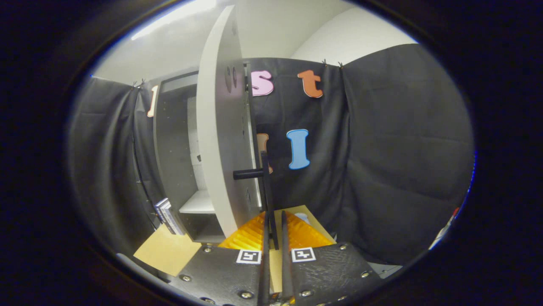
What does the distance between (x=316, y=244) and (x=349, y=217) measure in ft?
4.10

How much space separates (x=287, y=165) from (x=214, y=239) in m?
0.69

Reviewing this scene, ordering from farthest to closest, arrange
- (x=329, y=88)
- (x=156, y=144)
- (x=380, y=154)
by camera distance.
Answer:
(x=329, y=88) → (x=380, y=154) → (x=156, y=144)

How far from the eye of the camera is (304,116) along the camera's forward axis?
90.6 centimetres

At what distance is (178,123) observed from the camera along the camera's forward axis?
54.6 centimetres

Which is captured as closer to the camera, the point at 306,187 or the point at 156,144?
the point at 156,144

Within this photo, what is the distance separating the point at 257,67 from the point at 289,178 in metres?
0.95

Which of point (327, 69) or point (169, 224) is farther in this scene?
point (327, 69)

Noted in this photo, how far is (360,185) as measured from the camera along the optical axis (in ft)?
2.92

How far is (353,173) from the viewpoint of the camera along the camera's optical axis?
0.96m

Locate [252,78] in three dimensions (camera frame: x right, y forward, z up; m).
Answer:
(-0.152, 0.783, 0.614)

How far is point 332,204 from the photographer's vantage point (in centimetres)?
109.1

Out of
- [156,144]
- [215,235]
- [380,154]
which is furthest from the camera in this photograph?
[380,154]

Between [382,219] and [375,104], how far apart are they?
2.920 feet

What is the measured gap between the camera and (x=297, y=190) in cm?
100.0

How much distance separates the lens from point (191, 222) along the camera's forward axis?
1.637ft

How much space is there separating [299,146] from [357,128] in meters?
0.47

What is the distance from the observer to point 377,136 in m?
0.71

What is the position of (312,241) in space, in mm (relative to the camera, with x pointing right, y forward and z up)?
(27, 81, -68)

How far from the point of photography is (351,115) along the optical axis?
2.960 feet

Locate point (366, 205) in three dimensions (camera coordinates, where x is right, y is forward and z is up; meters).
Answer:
(0.693, 0.827, -0.401)

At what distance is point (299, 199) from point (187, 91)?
43.19 inches
